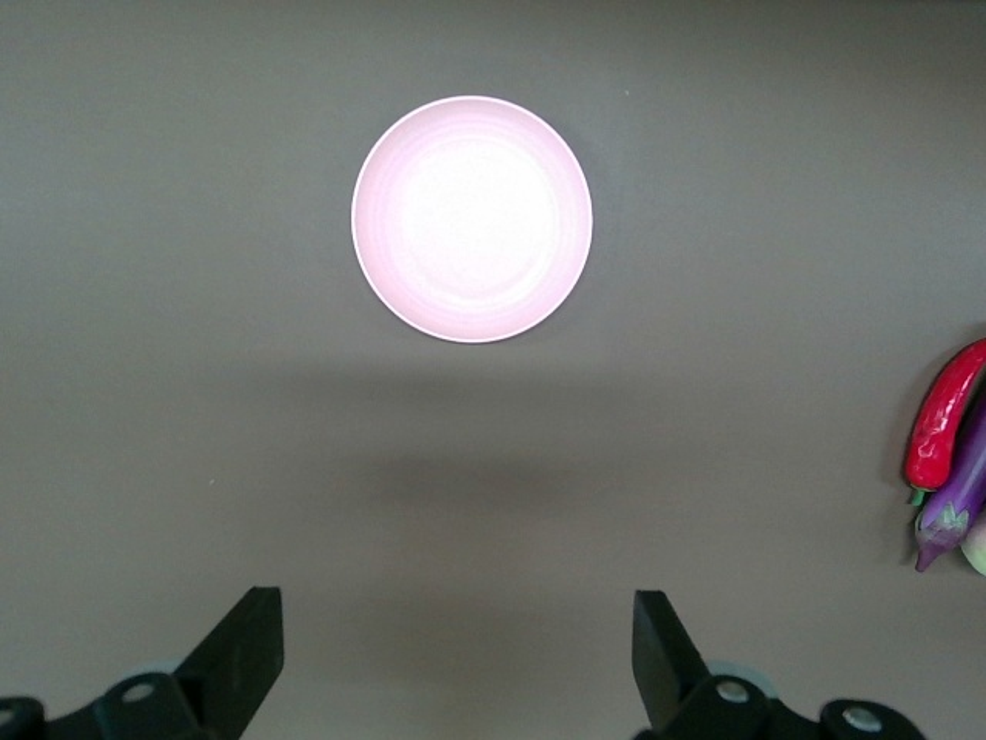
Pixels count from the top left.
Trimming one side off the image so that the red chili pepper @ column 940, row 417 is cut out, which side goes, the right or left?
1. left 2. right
2. right

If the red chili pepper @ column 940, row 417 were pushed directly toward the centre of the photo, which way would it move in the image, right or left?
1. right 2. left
2. left

